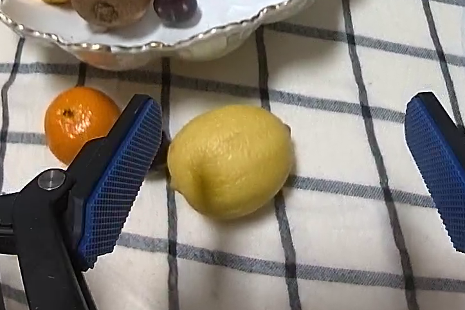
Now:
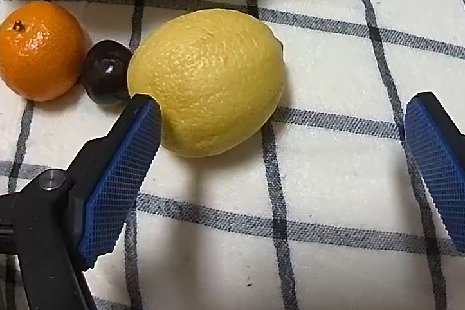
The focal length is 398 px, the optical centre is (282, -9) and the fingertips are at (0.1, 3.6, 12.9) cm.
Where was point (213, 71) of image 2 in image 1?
[239, 161]
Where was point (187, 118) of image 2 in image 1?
[220, 195]
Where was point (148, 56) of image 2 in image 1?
[187, 149]
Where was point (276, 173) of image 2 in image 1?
[286, 227]
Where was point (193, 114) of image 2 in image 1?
[224, 193]
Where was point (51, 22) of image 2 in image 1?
[95, 108]
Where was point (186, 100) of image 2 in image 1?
[219, 183]
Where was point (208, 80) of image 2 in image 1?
[236, 167]
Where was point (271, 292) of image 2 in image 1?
out of view
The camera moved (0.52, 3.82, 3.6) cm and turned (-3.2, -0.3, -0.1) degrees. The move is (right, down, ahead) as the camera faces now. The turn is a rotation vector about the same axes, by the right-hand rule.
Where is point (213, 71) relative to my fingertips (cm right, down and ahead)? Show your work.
Match in image 1: (239, 161)
Lens distortion: too large to triangulate
Depth by eye ≈ 12.9 cm
Right of the camera = (x − centre x) × depth / focal length = (213 − 282) × 12.9 / 398 = -2.2 cm
Down from the camera = (y − centre y) × depth / focal length = (71 − (-9)) × 12.9 / 398 = 2.6 cm
From the fingertips = (right, down, depth) − fingertips = (-2.2, 2.6, 12.9) − (0.1, 3.6, 12.9) = (-2.3, -1.0, 0.0) cm
Between the fingers? maybe
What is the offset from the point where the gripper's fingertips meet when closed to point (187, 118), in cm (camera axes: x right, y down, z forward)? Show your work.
Match in image 1: (220, 195)
Lens distortion: too large to triangulate
Depth by eye ≈ 12.6 cm
Right of the camera ≈ -3.2 cm
Down from the camera ≈ 4.2 cm
From the fingertips = (right, down, depth) − fingertips = (-3.2, 4.2, 12.6) − (0.1, 3.6, 12.9) = (-3.3, 0.6, -0.3) cm
Between the fingers? maybe
